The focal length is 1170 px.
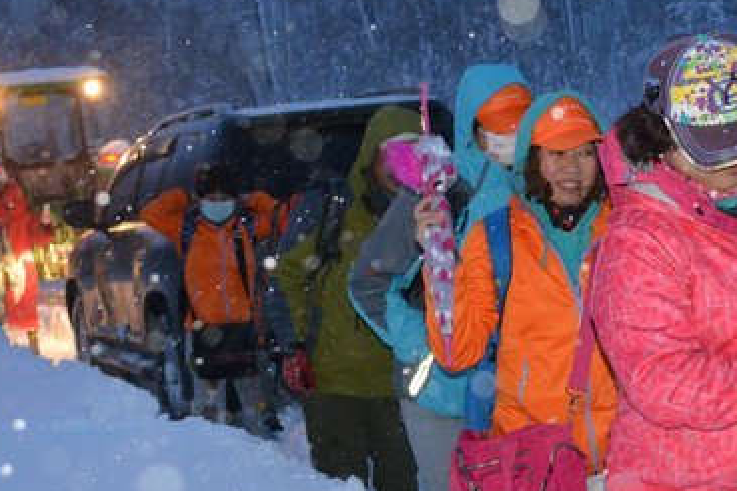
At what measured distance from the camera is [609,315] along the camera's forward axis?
2.90 m

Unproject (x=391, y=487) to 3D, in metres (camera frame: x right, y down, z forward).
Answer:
(0.11, 1.15, 5.58)

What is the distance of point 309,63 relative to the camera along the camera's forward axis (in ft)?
170

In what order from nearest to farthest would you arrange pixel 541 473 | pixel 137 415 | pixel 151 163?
pixel 541 473
pixel 137 415
pixel 151 163

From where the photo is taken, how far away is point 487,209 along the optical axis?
3.92 meters

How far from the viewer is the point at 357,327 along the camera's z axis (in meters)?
5.39

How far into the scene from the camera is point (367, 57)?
48.3 meters

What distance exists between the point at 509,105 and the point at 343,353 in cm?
178

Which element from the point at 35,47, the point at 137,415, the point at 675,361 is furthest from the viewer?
the point at 35,47

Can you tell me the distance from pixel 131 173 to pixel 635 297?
8042 millimetres

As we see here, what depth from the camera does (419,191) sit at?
177 inches

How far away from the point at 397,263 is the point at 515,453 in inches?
44.2

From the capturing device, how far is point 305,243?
565 centimetres

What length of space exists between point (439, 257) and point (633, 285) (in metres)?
1.16

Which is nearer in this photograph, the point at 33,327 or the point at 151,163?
the point at 151,163

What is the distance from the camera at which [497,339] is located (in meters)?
3.91

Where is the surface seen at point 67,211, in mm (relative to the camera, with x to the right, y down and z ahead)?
(-2573, -295, 10383)

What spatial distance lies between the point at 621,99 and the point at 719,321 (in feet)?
100

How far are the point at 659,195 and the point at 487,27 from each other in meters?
47.0

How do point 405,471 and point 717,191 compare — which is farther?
point 405,471

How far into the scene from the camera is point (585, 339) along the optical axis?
11.0ft

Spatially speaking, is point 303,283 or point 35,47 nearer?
point 303,283

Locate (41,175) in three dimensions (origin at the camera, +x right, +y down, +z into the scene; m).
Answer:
(-5.90, -1.28, 21.97)
